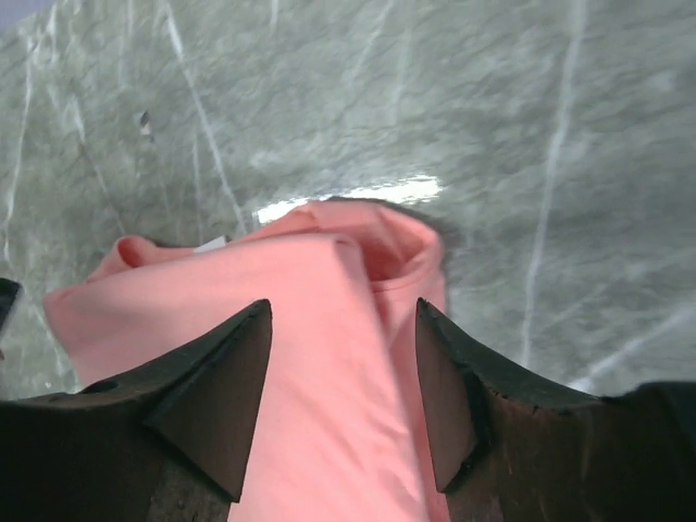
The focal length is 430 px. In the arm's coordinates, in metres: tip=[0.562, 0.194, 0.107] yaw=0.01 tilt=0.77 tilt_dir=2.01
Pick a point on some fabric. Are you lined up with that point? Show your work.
Fabric: pixel (342, 269)
Spot straight below the gripper: (390, 278)
Error right in the picture ≈ -0.018 m
Error up in the picture ≈ 0.006 m
Picture right, in the arm's axes = (cos(yaw), sin(yaw)) = (cos(0.01), sin(0.01)) = (1.000, 0.010)
Picture up, in the arm's axes = (-sin(yaw), cos(yaw)) = (-0.010, 1.000)
Move = error right × picture right + error up × picture up = -0.018 × (1.000, 0.010) + 0.006 × (-0.010, 1.000) = (-0.018, 0.006) m
Goal = tip + move = (0.562, 0.194) + (-0.018, 0.006) = (0.544, 0.200) m
Distance to move = √((-0.018)² + 0.006²) = 0.019 m
Lined up (within 0.02 m)? 0.019 < 0.02, so yes
